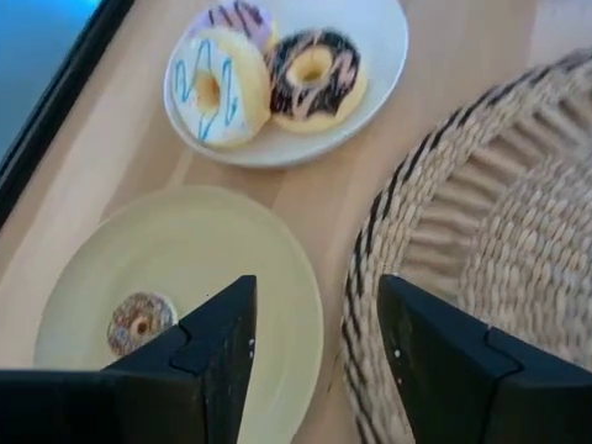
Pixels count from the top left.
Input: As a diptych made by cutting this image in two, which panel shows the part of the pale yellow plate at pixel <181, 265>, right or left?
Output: left
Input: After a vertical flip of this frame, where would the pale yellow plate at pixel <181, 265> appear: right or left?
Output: left
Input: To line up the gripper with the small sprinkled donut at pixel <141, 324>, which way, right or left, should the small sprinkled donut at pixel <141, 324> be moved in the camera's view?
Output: right
